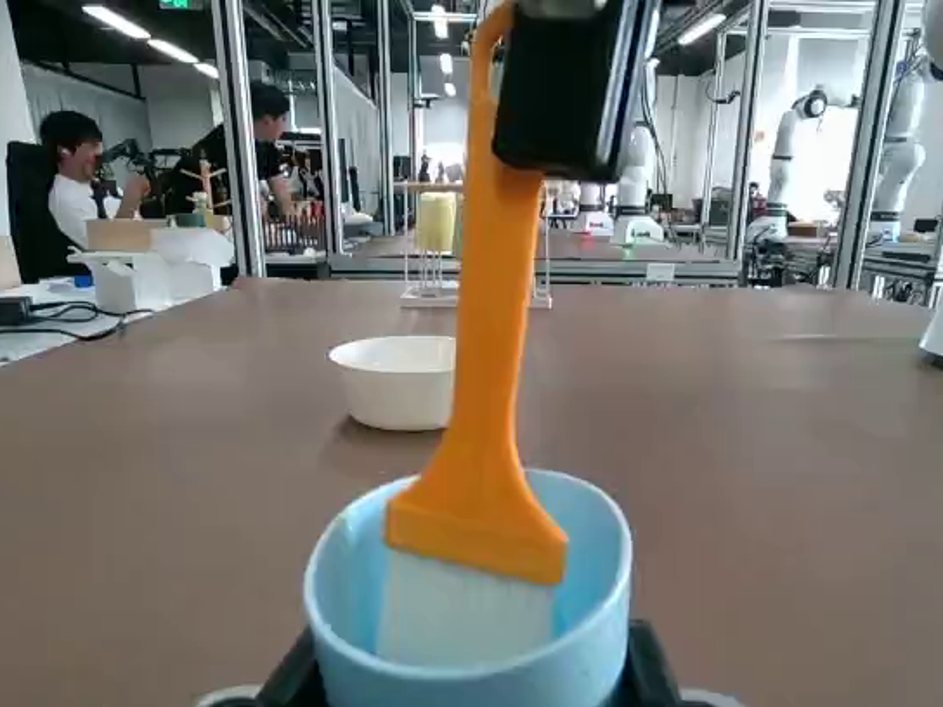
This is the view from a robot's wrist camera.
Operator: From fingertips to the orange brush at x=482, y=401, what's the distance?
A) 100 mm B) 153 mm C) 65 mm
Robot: C)
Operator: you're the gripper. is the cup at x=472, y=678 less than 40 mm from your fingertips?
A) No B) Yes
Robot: A)
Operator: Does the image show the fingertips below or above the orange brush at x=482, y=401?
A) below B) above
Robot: A)
